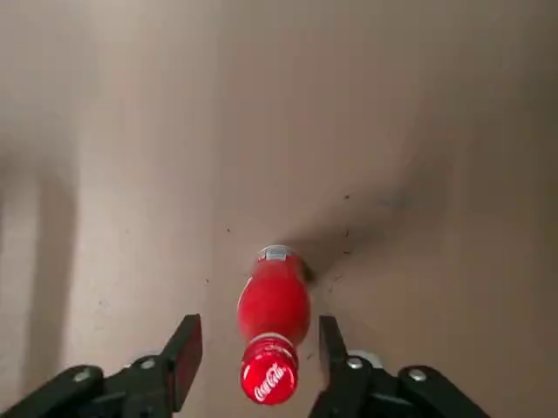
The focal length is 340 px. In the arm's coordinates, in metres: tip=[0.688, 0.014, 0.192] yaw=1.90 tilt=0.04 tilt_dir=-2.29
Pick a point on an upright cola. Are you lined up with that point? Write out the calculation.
Upright cola: pixel (272, 300)
Spot straight below the gripper: (270, 281)
Error right in the picture ≈ 0.002 m
Error up in the picture ≈ -0.007 m
Picture right, in the arm's axes = (cos(yaw), sin(yaw)) = (cos(1.90), sin(1.90)) = (-0.323, 0.946)
Picture up, in the arm's axes = (-sin(yaw), cos(yaw)) = (-0.946, -0.323)
Move = error right * picture right + error up * picture up = 0.002 * (-0.323, 0.946) + (-0.007) * (-0.946, -0.323) = (0.006, 0.004) m
New position = tip + move = (0.688, 0.014) + (0.006, 0.004) = (0.694, 0.018) m
Length of the move = sqrt(0.006^2 + 0.004^2) = 0.007 m
Lined up (within 0.02 m)? 0.007 < 0.02, so yes
